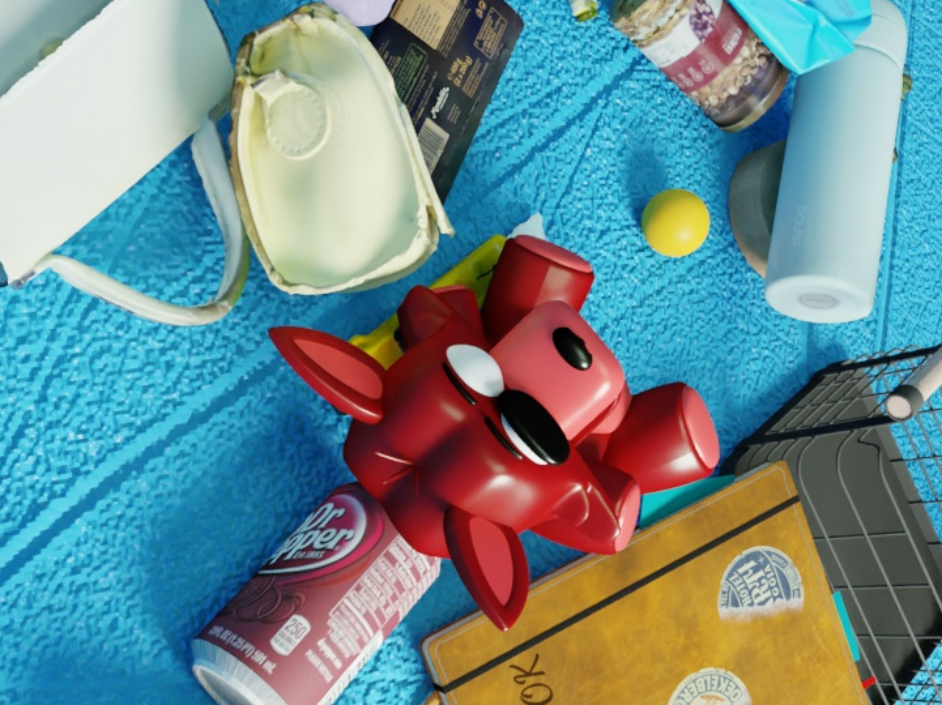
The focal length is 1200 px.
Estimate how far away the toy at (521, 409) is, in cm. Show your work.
Endpoints: (277, 326), (514, 625)
Physical size ≈ 17.4 cm
Apparent size = √((514 - 277)² + (625 - 326)²) = 382 px
Distance = focal length · physical size / apparent size = 1200 · 17.4 / 382 = 54.7 cm
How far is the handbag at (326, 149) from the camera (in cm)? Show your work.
Endpoints: (275, 21), (374, 287)
Physical size ≈ 12.5 cm
Apparent size = √((374 - 275)² + (287 - 21)²) = 284 px
Distance = focal length · physical size / apparent size = 1200 · 12.5 / 284 = 52.8 cm
